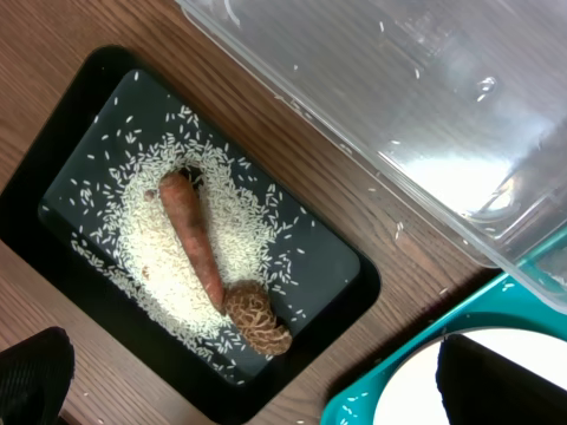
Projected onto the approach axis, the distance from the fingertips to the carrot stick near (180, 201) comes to 20 centimetres.
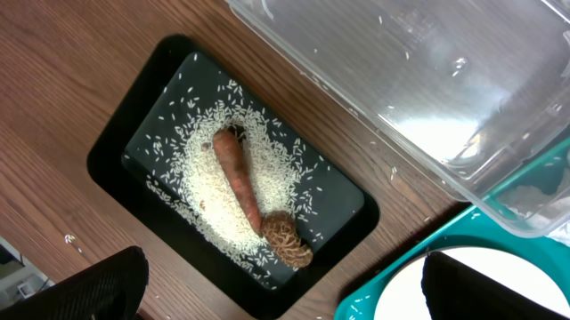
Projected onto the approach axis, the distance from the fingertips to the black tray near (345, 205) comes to 19 centimetres.
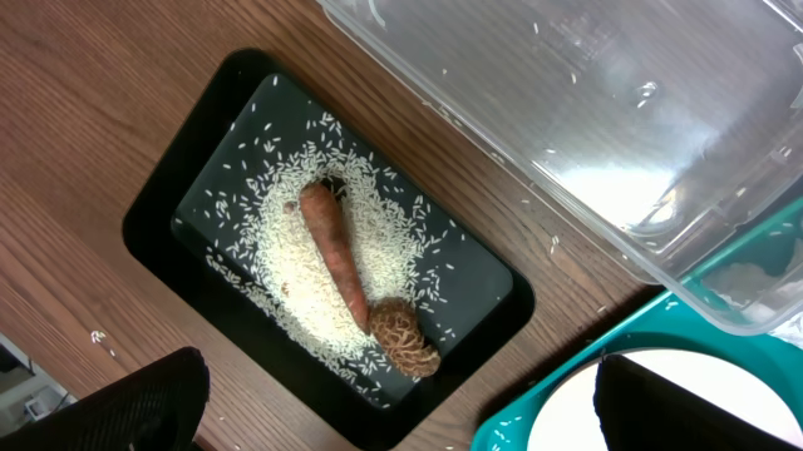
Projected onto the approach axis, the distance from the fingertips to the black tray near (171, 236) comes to 24 centimetres.
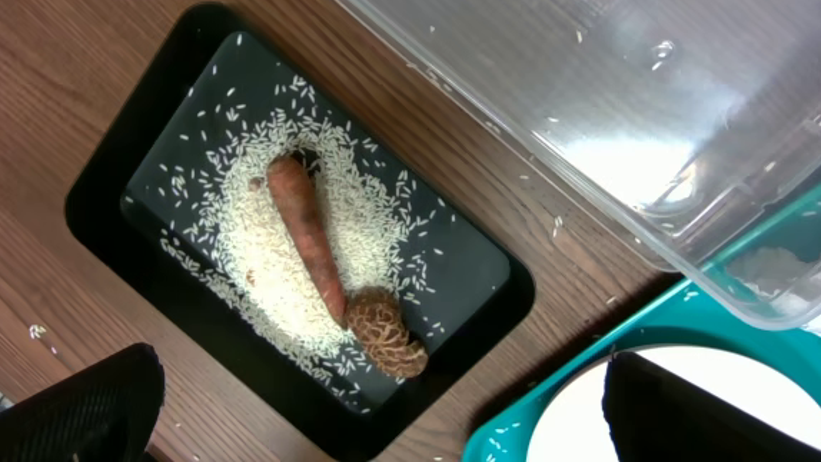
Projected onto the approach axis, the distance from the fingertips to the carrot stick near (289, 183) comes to 20 centimetres.
